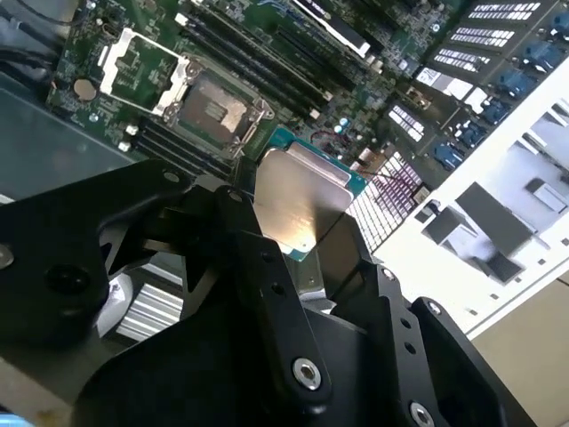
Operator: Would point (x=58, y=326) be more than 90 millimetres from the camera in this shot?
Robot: No
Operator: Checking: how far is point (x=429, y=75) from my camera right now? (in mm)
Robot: Around 316 millimetres.
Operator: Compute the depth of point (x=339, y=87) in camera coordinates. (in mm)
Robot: Around 343 millimetres.
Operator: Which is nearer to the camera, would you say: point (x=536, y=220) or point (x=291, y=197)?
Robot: It's point (x=291, y=197).
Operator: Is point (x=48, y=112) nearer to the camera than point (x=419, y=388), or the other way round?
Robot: Point (x=419, y=388) is in front.
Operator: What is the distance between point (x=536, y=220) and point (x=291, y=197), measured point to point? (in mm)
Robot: My estimate is 439 millimetres.
